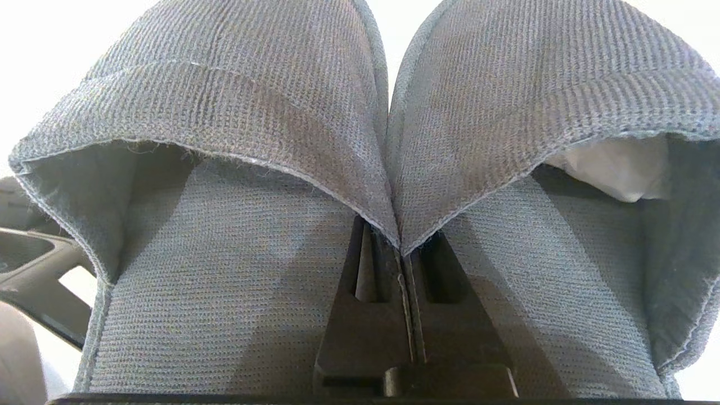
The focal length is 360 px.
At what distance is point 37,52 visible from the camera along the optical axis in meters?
0.391

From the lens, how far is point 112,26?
0.382 metres
